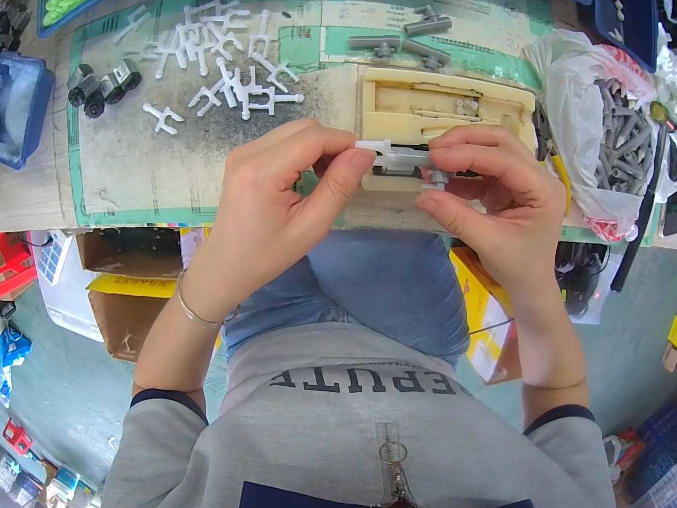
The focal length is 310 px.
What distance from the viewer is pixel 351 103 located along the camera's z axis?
8.48 inches

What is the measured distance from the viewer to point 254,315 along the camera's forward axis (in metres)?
0.382

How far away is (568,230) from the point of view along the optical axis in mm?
259

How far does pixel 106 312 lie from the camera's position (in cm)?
64.8

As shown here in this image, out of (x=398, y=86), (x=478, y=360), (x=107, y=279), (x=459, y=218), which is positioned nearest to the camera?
(x=459, y=218)

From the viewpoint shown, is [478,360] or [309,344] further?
[478,360]

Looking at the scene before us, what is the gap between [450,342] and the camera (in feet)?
1.181

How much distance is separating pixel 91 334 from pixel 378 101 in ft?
3.425

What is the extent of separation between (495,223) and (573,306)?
0.637 m

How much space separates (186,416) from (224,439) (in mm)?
71

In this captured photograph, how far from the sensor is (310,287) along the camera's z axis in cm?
40.2

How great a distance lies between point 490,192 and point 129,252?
0.837 m

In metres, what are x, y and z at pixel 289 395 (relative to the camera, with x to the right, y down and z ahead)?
(-0.036, 0.104, 0.212)

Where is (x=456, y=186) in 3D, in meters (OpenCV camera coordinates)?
(0.072, -0.042, 0.179)

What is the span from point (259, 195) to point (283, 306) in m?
0.257

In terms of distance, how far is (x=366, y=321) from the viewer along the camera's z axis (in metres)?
0.348

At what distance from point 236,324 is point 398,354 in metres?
0.209

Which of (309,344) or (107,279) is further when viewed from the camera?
(107,279)

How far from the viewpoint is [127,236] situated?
67.5cm

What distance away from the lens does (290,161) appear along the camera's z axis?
0.145 meters

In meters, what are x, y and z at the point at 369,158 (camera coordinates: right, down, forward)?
(0.017, -0.052, 0.163)

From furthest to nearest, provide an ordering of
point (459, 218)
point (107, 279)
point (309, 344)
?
1. point (107, 279)
2. point (309, 344)
3. point (459, 218)
